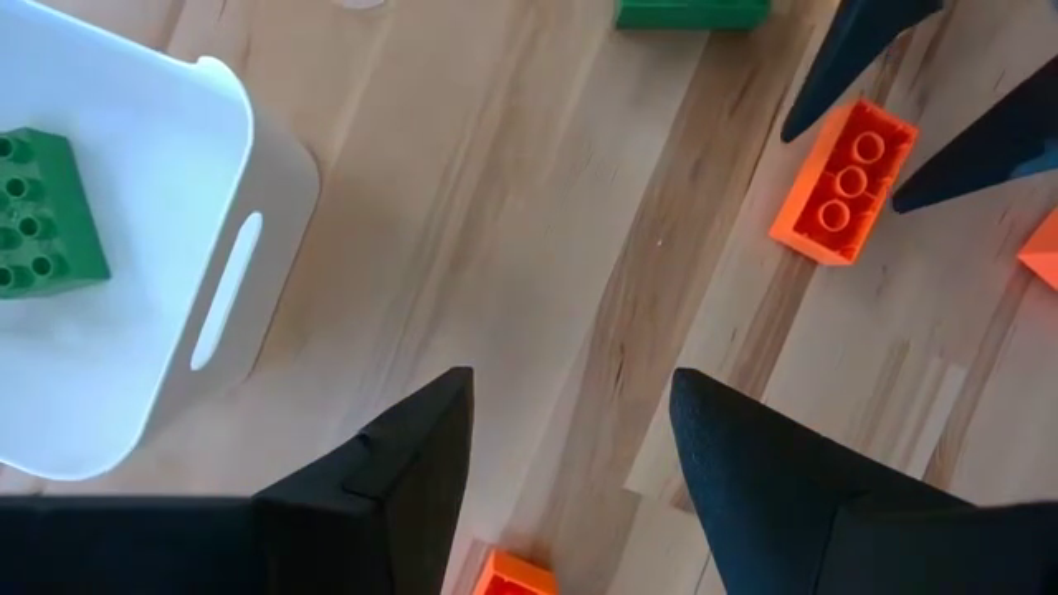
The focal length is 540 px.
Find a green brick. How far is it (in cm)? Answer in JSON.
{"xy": [50, 217], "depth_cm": 21.9}
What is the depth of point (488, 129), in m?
0.241
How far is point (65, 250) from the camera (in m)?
0.220
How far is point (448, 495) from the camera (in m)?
0.085
